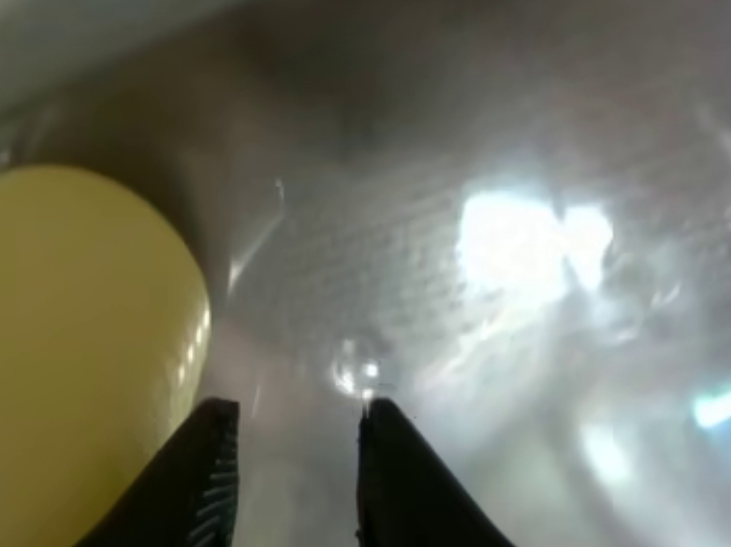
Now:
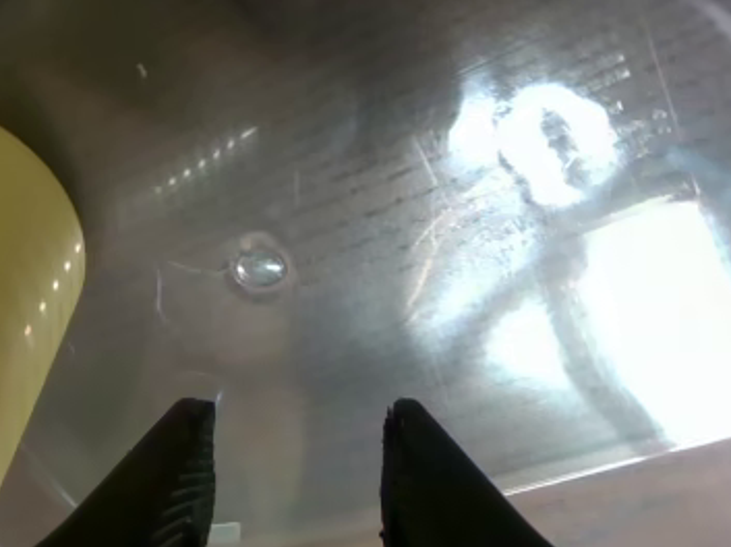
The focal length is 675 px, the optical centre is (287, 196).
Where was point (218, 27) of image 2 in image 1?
[353, 153]
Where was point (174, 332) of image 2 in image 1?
[266, 421]
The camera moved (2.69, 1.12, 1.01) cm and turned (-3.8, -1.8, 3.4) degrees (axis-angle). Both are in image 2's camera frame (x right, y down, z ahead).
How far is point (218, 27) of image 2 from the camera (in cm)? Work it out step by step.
Match in image 1: (353, 153)
Lens distortion: small
Without the rotation = (353, 153) rotated by (3.8, 1.8, -3.4) degrees = (371, 103)
Disparity in x = 371 - 218 = 153 px
Pixels from centre = 371 - 287 = 84 px
Depth = (focal length · move right - pixels from centre · move ahead) / disparity = (675 · 2.69 - 84 · 1.01) / 153 = (1815.75 - 84.84) / 153 = 1730.91 / 153 = 11.3 cm
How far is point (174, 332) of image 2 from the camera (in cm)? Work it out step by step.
Match in image 1: (266, 421)
Lens distortion: small
Without the rotation = (266, 421) rotated by (3.8, 1.8, -3.4) degrees = (299, 372)
Disparity in x = 299 - 174 = 125 px
Pixels from centre = 299 - 287 = 12 px
Depth = (focal length · move right - pixels from centre · move ahead) / disparity = (675 · 2.69 - 12 · 1.01) / 125 = (1815.75 - 12.12) / 125 = 1803.63 / 125 = 14.4 cm
